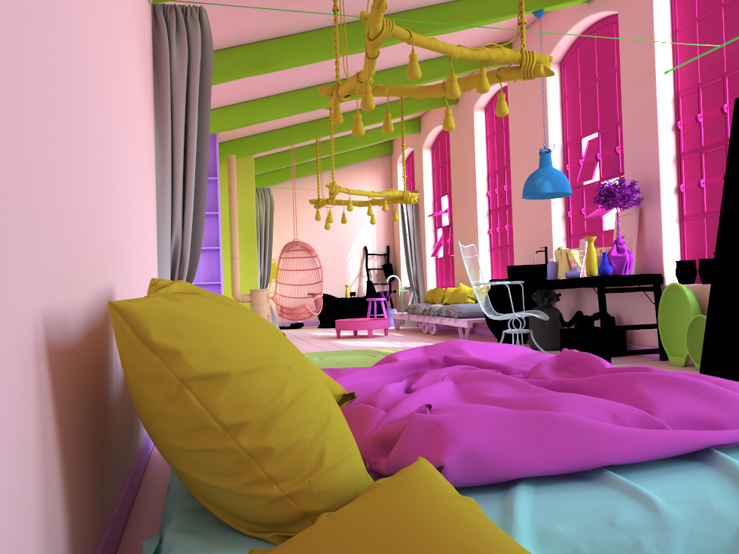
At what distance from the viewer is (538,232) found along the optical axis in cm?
863

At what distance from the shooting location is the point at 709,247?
6005 millimetres

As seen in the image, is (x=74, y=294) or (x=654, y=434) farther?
(x=654, y=434)

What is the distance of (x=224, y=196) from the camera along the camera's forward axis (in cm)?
1118

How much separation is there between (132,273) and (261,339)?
148cm

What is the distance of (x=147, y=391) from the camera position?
1.36 metres

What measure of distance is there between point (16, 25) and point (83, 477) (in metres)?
1.02

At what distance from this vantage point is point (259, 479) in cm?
142

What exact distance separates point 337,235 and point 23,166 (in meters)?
13.8

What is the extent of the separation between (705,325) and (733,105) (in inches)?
75.4

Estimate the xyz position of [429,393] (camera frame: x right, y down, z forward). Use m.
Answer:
(0.20, 0.40, 2.27)

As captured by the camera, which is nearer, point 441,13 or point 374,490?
point 374,490

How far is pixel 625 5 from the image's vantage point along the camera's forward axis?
674cm

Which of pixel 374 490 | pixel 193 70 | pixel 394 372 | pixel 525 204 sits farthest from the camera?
pixel 525 204

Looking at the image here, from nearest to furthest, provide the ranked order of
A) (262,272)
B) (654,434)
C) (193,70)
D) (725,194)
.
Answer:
(654,434), (193,70), (725,194), (262,272)

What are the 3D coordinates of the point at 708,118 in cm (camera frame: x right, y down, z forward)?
(303, -142, 597)

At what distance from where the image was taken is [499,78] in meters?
5.07

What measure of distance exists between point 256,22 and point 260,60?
52 centimetres

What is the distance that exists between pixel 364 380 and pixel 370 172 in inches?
504

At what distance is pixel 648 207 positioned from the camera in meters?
6.47

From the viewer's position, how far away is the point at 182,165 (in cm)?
448

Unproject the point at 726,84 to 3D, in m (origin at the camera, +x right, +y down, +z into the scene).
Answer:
(3.07, -1.65, 5.74)

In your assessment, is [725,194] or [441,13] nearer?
[725,194]
